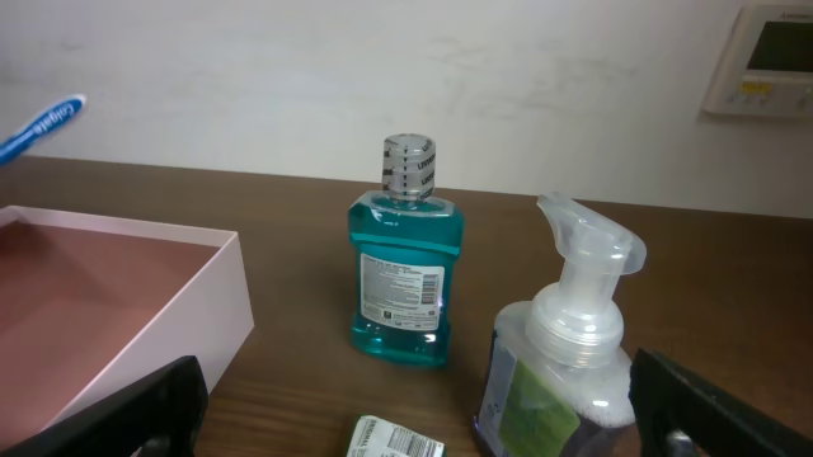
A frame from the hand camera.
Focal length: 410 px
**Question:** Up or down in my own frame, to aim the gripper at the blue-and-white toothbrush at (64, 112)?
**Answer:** The gripper should go up.

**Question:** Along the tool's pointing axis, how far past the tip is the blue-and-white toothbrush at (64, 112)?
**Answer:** Close to 19.7 centimetres.

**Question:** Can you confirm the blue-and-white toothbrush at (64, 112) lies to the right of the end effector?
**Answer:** No.

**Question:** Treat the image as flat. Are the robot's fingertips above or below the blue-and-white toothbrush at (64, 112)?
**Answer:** In the image, the robot's fingertips are below the blue-and-white toothbrush at (64, 112).

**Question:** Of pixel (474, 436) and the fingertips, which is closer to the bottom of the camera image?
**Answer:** Pixel (474, 436) is nearer the bottom of the camera image than the fingertips.

